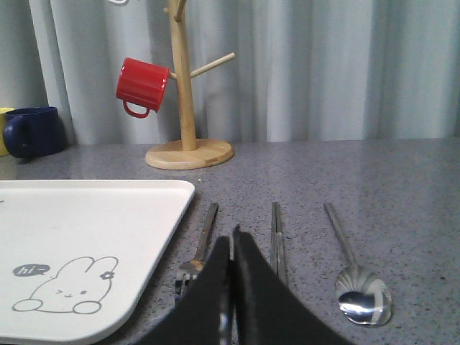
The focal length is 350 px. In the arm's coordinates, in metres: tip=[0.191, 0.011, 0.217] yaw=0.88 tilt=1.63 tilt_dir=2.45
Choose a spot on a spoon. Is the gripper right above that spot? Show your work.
Spoon: pixel (361, 292)
Spot straight below the gripper: below the picture
Offset right in the picture ≈ 0.084 m
Offset up in the picture ≈ 0.112 m
Picture right, in the arm's axes = (cos(yaw), sin(yaw)) = (cos(0.88), sin(0.88)) = (0.637, 0.771)
Picture up, in the arm's axes = (-sin(yaw), cos(yaw)) = (-0.771, 0.637)
Move = offset right · picture right + offset up · picture up = 0.084 · (0.637, 0.771) + 0.112 · (-0.771, 0.637) = (-0.033, 0.136) m
Target = tip + move = (0.191, 0.011) + (-0.033, 0.136) = (0.158, 0.147) m
Distance to move = √((-0.033)² + 0.136²) = 0.140 m
Lined up (within 0.02 m)? 0.140 ≥ 0.02, so no
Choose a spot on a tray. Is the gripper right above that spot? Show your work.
Tray: pixel (83, 242)
Spot straight below the gripper: below the picture
Offset right in the picture ≈ -0.153 m
Offset up in the picture ≈ 0.207 m
Picture right, in the arm's axes = (cos(yaw), sin(yaw)) = (cos(0.88), sin(0.88)) = (0.637, 0.771)
Picture up, in the arm's axes = (-sin(yaw), cos(yaw)) = (-0.771, 0.637)
Move = offset right · picture right + offset up · picture up = -0.153 · (0.637, 0.771) + 0.207 · (-0.771, 0.637) = (-0.257, 0.014) m
Target = tip + move = (0.191, 0.011) + (-0.257, 0.014) = (-0.066, 0.025) m
Distance to move = √((-0.257)² + 0.014²) = 0.257 m
Lined up (within 0.02 m)? 0.257 ≥ 0.02, so no
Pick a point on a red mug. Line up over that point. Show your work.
Red mug: pixel (141, 85)
Spot straight below the gripper: below the picture
Offset right in the picture ≈ -0.132 m
Offset up in the picture ≈ 0.427 m
Picture right, in the arm's axes = (cos(yaw), sin(yaw)) = (cos(0.88), sin(0.88)) = (0.637, 0.771)
Picture up, in the arm's axes = (-sin(yaw), cos(yaw)) = (-0.771, 0.637)
Move = offset right · picture right + offset up · picture up = -0.132 · (0.637, 0.771) + 0.427 · (-0.771, 0.637) = (-0.413, 0.170) m
Target = tip + move = (0.191, 0.011) + (-0.413, 0.170) = (-0.222, 0.181) m
Distance to move = √((-0.413)² + 0.170²) = 0.447 m
Lined up before moving (within 0.02 m)? 0.447 ≥ 0.02, so no
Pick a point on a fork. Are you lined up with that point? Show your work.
Fork: pixel (189, 269)
Spot straight below the gripper: below the picture
Offset right in the picture ≈ -0.039 m
Offset up in the picture ≈ 0.127 m
Picture right, in the arm's axes = (cos(yaw), sin(yaw)) = (cos(0.88), sin(0.88)) = (0.637, 0.771)
Picture up, in the arm's axes = (-sin(yaw), cos(yaw)) = (-0.771, 0.637)
Move = offset right · picture right + offset up · picture up = -0.039 · (0.637, 0.771) + 0.127 · (-0.771, 0.637) = (-0.123, 0.051) m
Target = tip + move = (0.191, 0.011) + (-0.123, 0.051) = (0.068, 0.062) m
Distance to move = √((-0.123)² + 0.051²) = 0.133 m
Lined up (within 0.02 m)? 0.133 ≥ 0.02, so no
